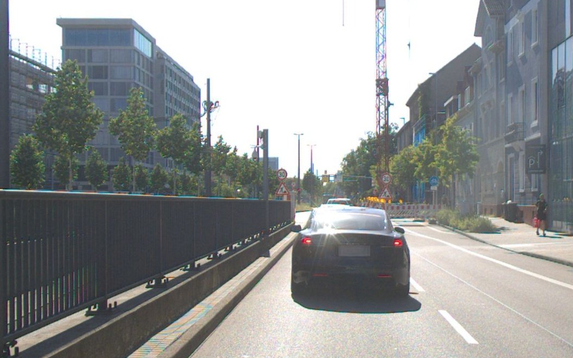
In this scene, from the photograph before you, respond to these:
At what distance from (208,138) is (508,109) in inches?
800

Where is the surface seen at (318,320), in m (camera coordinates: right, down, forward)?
(0.41, 1.74, 11.21)

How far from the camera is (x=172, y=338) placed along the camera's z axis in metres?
8.66

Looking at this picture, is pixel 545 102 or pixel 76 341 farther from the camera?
pixel 545 102

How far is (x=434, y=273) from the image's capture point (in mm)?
19381

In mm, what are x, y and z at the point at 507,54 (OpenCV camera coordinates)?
(14287, -7664, 55807)

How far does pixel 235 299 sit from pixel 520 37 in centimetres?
4388

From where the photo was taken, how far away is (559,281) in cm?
1801

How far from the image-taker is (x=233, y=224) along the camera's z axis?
690 inches

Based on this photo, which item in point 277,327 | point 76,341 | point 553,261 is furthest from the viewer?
point 553,261

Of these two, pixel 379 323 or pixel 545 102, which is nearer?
pixel 379 323

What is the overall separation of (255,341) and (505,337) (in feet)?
9.74

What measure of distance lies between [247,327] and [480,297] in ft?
17.5

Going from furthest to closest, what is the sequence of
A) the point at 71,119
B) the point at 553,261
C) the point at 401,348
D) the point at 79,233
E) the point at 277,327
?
the point at 71,119 > the point at 553,261 > the point at 277,327 > the point at 401,348 > the point at 79,233

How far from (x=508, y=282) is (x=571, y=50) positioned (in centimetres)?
2666

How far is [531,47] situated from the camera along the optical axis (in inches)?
1936

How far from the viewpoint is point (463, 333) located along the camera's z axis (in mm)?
10273

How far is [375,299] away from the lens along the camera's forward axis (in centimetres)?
1388

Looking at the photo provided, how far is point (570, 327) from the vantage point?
427 inches

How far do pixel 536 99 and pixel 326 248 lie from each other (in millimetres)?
37876

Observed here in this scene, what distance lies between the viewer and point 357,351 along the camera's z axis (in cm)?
906

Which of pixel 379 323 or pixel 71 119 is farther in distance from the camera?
pixel 71 119

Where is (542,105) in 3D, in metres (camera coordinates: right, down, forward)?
(13.76, -3.79, 46.18)
